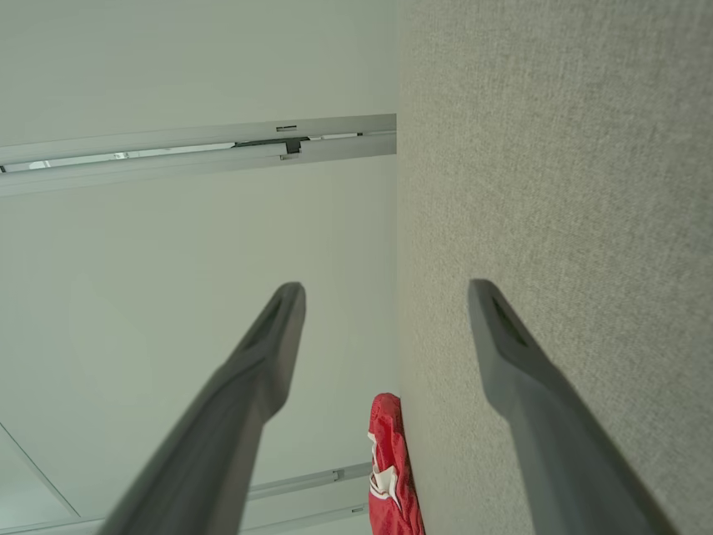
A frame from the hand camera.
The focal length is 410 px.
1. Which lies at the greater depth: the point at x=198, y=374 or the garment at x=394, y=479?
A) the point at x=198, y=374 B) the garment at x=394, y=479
A
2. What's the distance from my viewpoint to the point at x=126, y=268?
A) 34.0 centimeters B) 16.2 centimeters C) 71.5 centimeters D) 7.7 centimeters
C
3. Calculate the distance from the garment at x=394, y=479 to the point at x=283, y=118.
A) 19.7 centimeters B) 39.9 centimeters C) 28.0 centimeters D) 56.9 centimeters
D
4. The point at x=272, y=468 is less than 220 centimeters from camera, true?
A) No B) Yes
B
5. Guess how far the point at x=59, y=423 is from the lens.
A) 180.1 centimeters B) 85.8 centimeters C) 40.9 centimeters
B
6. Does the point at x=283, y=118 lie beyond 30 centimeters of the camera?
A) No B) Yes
B
